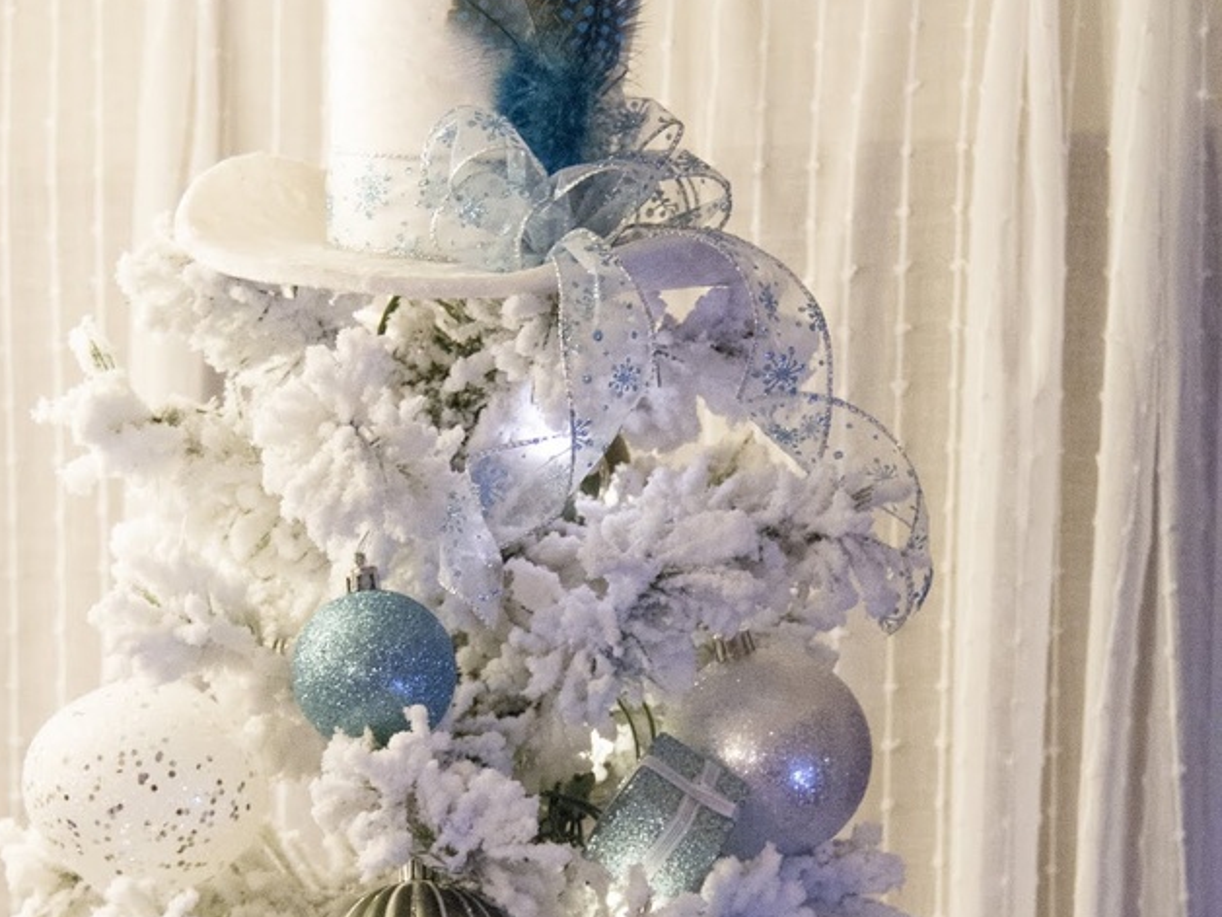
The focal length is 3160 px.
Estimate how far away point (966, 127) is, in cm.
174.3
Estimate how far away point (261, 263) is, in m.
1.297
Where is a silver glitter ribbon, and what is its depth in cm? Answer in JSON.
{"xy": [621, 328], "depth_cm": 126.8}
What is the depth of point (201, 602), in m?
1.321
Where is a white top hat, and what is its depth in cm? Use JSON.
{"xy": [423, 10], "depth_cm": 132.4}
